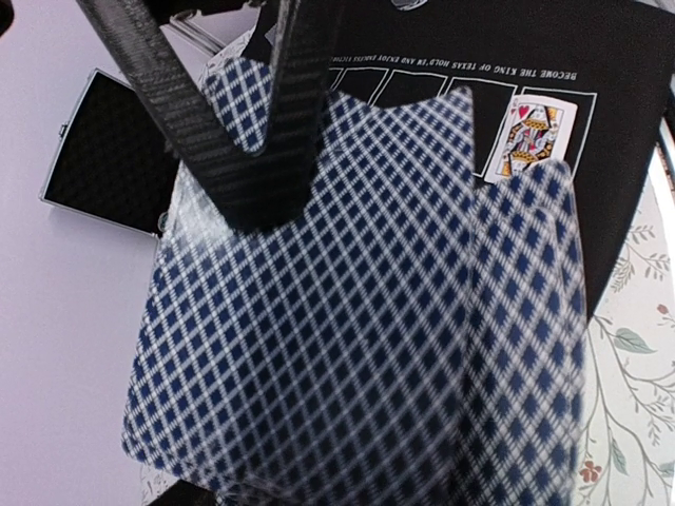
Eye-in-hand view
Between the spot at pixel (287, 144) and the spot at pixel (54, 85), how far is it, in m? It's about 0.676 m.
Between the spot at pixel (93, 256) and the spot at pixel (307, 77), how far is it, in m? It's about 0.598 m.
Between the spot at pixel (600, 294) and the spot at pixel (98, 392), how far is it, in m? It's about 0.662 m.
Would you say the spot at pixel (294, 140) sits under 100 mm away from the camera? Yep.
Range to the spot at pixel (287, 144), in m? That's 0.066 m.
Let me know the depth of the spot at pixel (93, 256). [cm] Depth: 50.7 cm.
